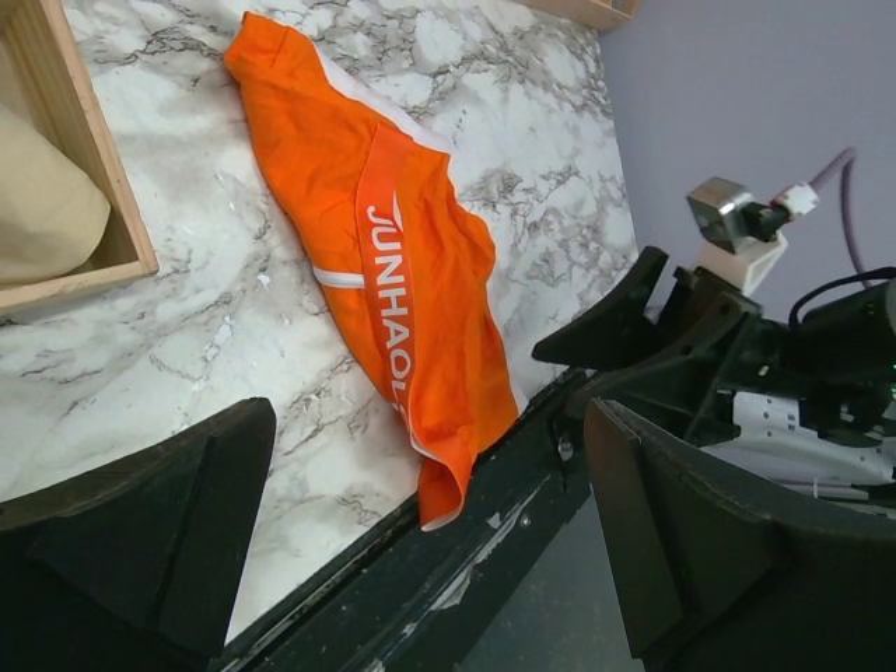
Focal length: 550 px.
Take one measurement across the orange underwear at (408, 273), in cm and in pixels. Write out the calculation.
Physical span ≈ 33.0 cm
Endpoints: (298, 31), (487, 448)
Apparent span = √((487 - 298)² + (448 - 31)²) = 458 px
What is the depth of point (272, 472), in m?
0.31
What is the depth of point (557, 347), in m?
0.41
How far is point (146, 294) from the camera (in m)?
0.27
